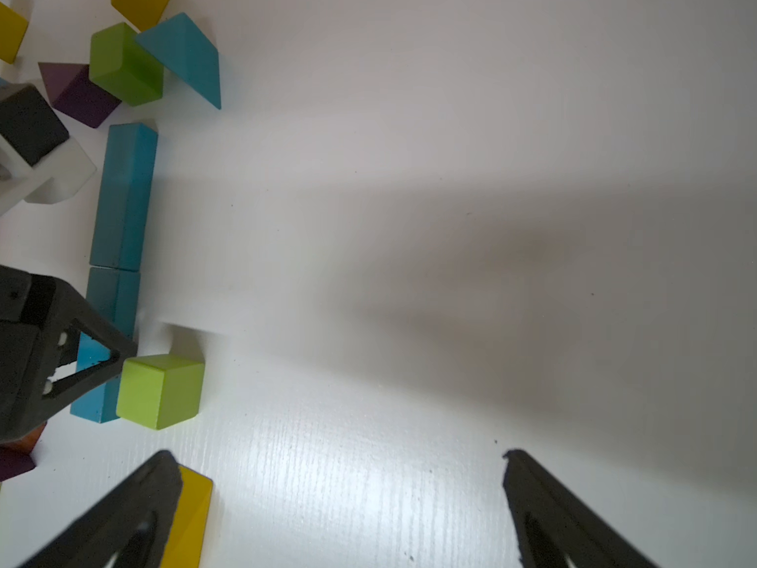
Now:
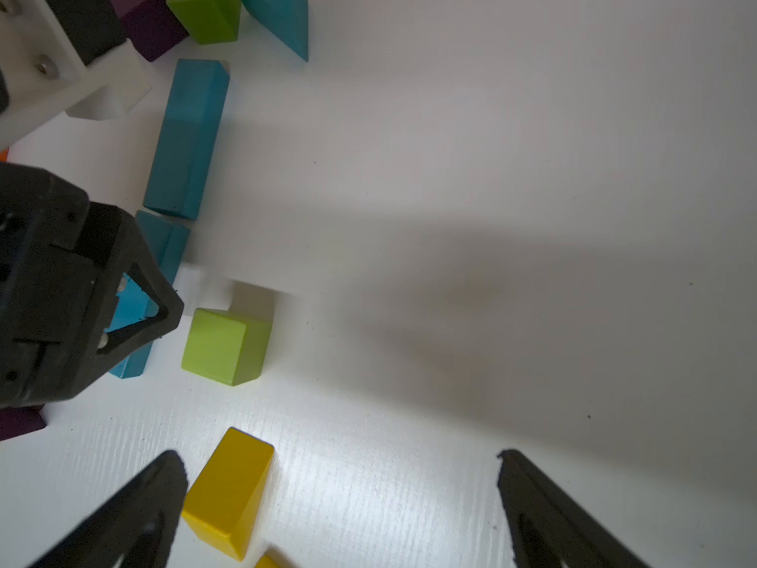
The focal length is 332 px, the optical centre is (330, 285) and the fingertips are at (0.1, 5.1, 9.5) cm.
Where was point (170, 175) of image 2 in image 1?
[108, 235]
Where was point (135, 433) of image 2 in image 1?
[103, 471]
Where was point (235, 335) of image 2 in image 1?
[156, 383]
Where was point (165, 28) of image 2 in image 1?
[96, 100]
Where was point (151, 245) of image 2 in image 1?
[95, 299]
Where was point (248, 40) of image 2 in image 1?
[174, 94]
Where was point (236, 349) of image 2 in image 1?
[157, 396]
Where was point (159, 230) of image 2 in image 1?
[109, 282]
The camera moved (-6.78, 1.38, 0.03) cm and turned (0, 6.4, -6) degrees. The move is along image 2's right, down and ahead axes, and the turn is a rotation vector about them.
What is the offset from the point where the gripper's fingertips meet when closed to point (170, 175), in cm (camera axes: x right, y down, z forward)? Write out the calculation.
Same point in image 1: (108, 235)
Lens distortion: small
Corrected for the turn = (108, 235) rotated by (0, -6.4, 6) degrees = (57, 204)
Parallax in x = 57 − 170 = -113 px
Pixels from centre = 57 − 330 = -273 px
Depth = (focal length × move right − pixels from centre × move ahead) / parallax = (332 × (-6.78) − (-273) × 0.03) / (-113) = (-2250.96 − (-8.19)) / (-113) = -2242.77 / (-113) = 19.8 cm
Right of the camera ≈ -9.6 cm
Down from the camera ≈ -6.1 cm
From the fingertips = (right, down, depth) − fingertips = (-9.6, -6.1, 19.8) − (0.1, 5.1, 9.5) = (-9.7, -11.2, 10.3) cm
Would the fingertips close on that exact spot? no
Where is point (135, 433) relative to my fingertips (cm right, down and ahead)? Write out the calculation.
Same point in image 1: (103, 471)
Lens distortion: small
Corrected for the turn = (103, 471) rotated by (0, -6.4, 6) degrees = (23, 459)
Parallax in x = 23 − 135 = -112 px
Pixels from centre = 23 − 330 = -307 px
Depth = (focal length × move right − pixels from centre × move ahead) / parallax = (332 × (-6.78) − (-307) × 0.03) / (-112) = (-2250.96 − (-9.21)) / (-112) = -2241.75 / (-112) = 20.0 cm
Right of the camera ≈ -11.8 cm
Down from the camera ≈ 8.4 cm
From the fingertips = (right, down, depth) − fingertips = (-11.8, 8.4, 20.0) − (0.1, 5.1, 9.5) = (-11.9, 3.3, 10.5) cm
Would the fingertips close on that exact spot? no
